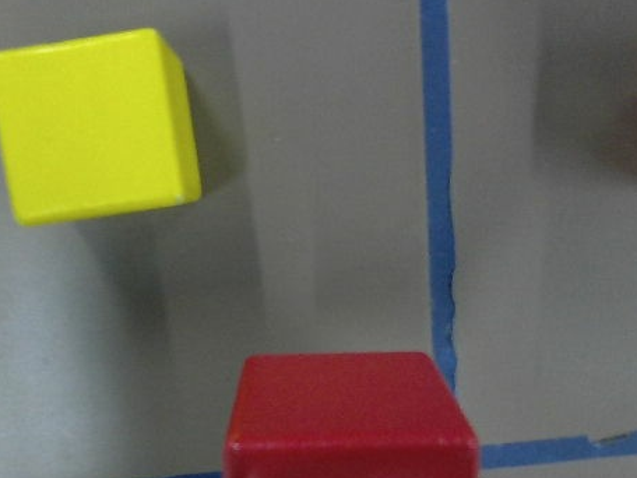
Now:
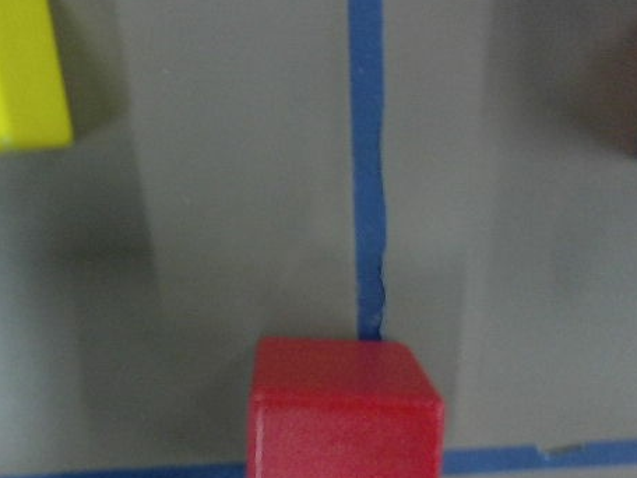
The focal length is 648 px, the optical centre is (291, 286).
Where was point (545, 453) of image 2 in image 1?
[596, 442]
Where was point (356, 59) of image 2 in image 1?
[428, 118]
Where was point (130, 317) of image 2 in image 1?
[242, 338]
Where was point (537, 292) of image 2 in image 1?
[583, 304]
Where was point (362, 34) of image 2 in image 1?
[432, 98]
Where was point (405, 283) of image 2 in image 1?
[473, 300]
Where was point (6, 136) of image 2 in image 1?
[179, 196]
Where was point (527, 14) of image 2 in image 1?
[565, 77]
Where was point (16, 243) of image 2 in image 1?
[147, 279]
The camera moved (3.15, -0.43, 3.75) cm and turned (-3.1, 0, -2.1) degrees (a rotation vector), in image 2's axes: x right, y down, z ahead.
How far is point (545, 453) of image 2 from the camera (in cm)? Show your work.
Same point in image 1: (596, 442)
Lens distortion: small
Corrected for the turn = (596, 442) rotated by (3.1, 0, 2.1) degrees = (587, 416)
Parallax in x = 587 − 545 = 42 px
Pixels from centre = 587 − 291 = 296 px
Depth = (focal length × move right − pixels from centre × move ahead) / parallax = (648 × 3.15 − 296 × 3.75) / 42 = (2041.2 − 1110) / 42 = 931.2 / 42 = 22.2 cm
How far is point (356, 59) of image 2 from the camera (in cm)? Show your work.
Same point in image 1: (428, 118)
Lens distortion: small
Corrected for the turn = (428, 118) rotated by (3.1, 0, 2.1) degrees = (437, 85)
Parallax in x = 437 − 356 = 81 px
Pixels from centre = 437 − 291 = 146 px
Depth = (focal length × move right − pixels from centre × move ahead) / parallax = (648 × 3.15 − 146 × 3.75) / 81 = (2041.2 − 547.5) / 81 = 1493.7 / 81 = 18.4 cm
